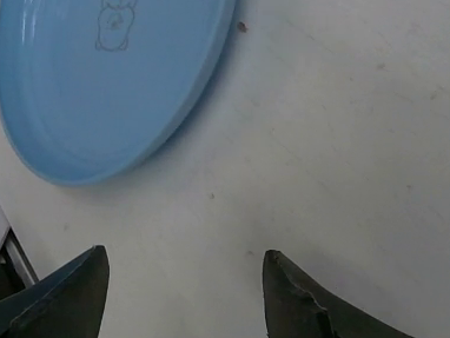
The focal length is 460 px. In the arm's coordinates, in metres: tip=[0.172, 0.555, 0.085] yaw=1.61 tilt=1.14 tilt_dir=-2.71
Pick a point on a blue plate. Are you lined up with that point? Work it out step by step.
Blue plate: pixel (111, 39)
Spot straight below the gripper: (282, 262)
Offset right in the picture ≈ -0.104 m
Offset up in the picture ≈ 0.128 m
Picture right, in the arm's axes = (cos(yaw), sin(yaw)) = (cos(1.61), sin(1.61)) = (-0.039, 0.999)
Picture up, in the arm's axes = (-sin(yaw), cos(yaw)) = (-0.999, -0.039)
Move = offset right × picture right + offset up × picture up = -0.104 × (-0.039, 0.999) + 0.128 × (-0.999, -0.039) = (-0.124, -0.109) m
Goal = tip + move = (0.172, 0.555) + (-0.124, -0.109) = (0.048, 0.446) m
Length of the move = √((-0.124)² + (-0.109)²) = 0.165 m
Lined up (within 0.02 m)? 0.165 ≥ 0.02, so no
